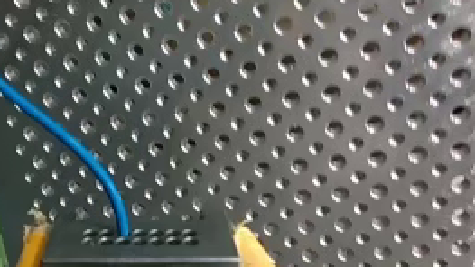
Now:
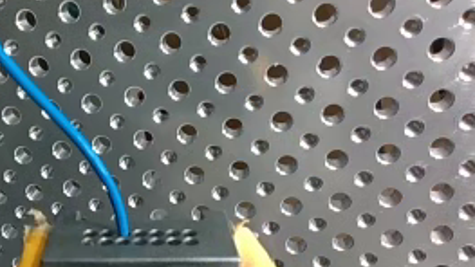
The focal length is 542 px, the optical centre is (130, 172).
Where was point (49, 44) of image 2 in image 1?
[126, 107]
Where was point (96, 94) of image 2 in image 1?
[159, 143]
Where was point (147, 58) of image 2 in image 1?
[197, 119]
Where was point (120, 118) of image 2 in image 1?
[176, 159]
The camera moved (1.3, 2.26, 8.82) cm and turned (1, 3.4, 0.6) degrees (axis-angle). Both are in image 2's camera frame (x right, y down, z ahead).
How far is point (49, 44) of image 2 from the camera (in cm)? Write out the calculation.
Match in image 1: (126, 107)
Lens distortion: small
Corrected for the turn = (126, 107) rotated by (-1, -3.4, -0.6) degrees = (93, 117)
Disparity in y = 117 - 44 = 73 px
Pixels from centre = 117 - 172 = -55 px
Depth = (focal length · move down - pixels from centre · move ahead) / disparity = (542 · 2.26 - (-55) · 8.82) / 73 = (1224.92 - (-485.1)) / 73 = 1710.02 / 73 = 23.4 cm
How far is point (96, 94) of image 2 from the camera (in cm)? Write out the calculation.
Match in image 1: (159, 143)
Lens distortion: small
Corrected for the turn = (159, 143) rotated by (-1, -3.4, -0.6) degrees = (127, 152)
Disparity in y = 152 - 94 = 58 px
Pixels from centre = 152 - 172 = -20 px
Depth = (focal length · move down - pixels from centre · move ahead) / disparity = (542 · 2.26 - (-20) · 8.82) / 58 = (1224.92 - (-176.4)) / 58 = 1401.32 / 58 = 24.2 cm
